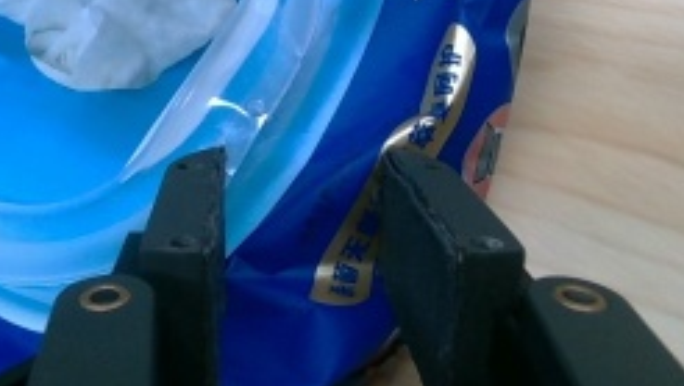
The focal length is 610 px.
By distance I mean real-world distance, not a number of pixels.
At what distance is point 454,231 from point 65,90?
9.1 cm

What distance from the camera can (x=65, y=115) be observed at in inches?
4.69

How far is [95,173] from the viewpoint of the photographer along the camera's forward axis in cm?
11.1

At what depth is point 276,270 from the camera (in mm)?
97

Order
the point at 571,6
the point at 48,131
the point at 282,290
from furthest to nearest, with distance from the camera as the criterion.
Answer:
the point at 571,6 > the point at 48,131 > the point at 282,290

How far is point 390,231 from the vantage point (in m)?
0.092

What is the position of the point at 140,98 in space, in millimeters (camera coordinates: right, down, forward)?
(-42, -20, 120)

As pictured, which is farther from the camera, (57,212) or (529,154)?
(529,154)

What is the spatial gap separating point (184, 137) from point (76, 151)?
0.078 ft

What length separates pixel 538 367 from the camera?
6.7 cm

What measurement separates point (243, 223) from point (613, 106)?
0.080 metres

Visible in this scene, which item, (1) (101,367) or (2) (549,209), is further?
(2) (549,209)

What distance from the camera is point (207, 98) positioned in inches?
4.37

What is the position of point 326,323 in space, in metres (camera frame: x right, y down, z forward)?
(-0.003, 0.020, 0.093)

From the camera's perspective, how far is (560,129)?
12.9cm

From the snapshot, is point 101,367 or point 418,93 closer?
point 101,367

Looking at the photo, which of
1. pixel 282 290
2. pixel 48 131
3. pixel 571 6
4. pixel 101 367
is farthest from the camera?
pixel 571 6

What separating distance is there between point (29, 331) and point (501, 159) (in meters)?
0.093

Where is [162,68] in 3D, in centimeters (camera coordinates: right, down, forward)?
(-3.7, -2.6, 12.0)

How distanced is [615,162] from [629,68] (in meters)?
0.023

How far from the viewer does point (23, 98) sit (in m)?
0.122

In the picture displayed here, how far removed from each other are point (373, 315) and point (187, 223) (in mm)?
35

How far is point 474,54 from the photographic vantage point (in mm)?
103
